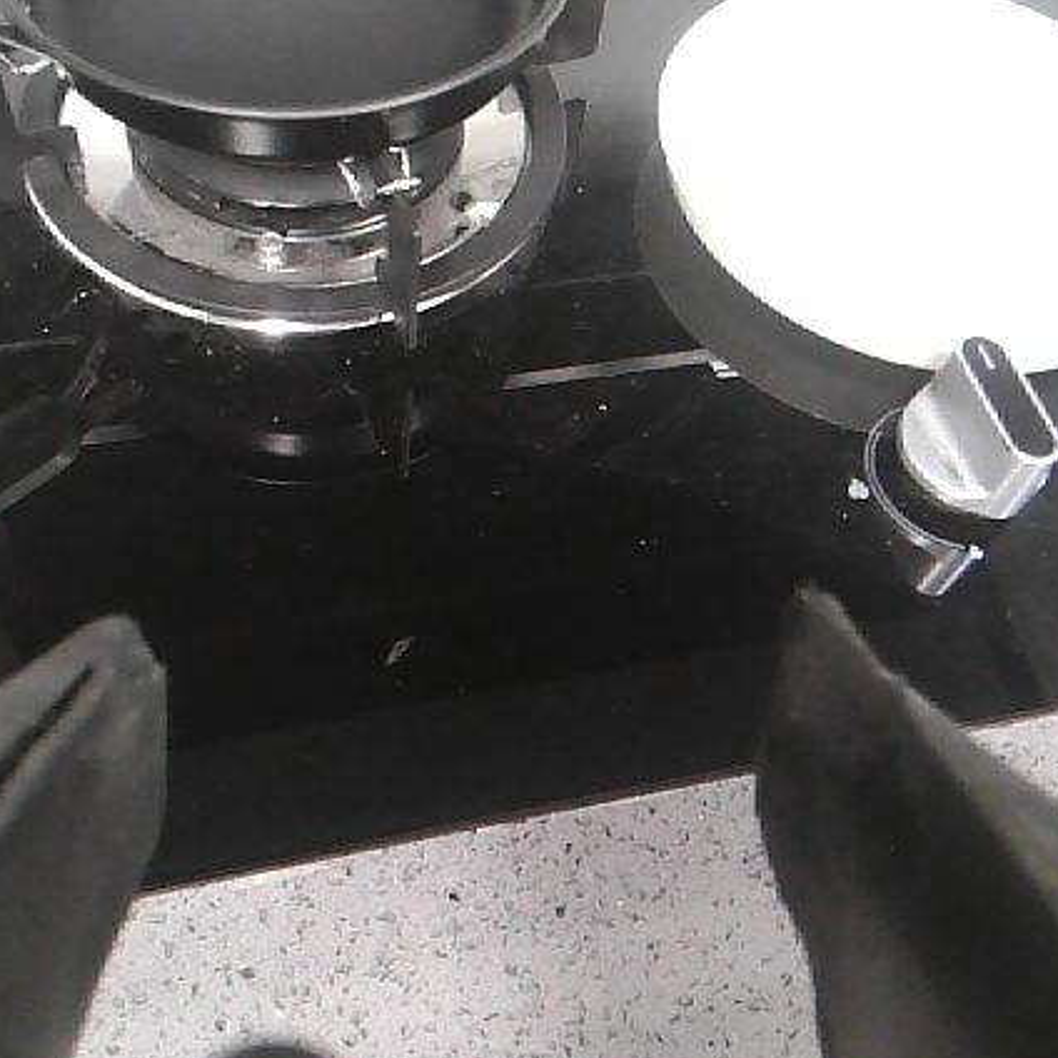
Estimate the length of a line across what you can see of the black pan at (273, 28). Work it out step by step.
True span ~ 13.6 cm
Opposite edges: (16, 28), (552, 28)
Span in pixels = 552 - 16 = 536 px
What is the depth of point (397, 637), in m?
0.316
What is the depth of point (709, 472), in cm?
35.4
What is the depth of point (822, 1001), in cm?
10.1
